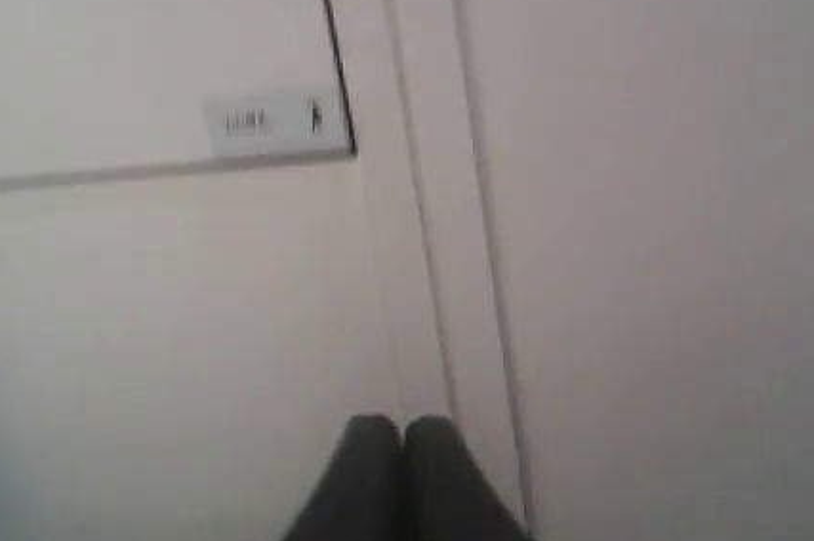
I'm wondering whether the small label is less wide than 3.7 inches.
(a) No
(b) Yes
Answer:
b
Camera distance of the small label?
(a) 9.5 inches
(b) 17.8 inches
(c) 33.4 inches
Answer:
c
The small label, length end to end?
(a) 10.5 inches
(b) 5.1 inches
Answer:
b
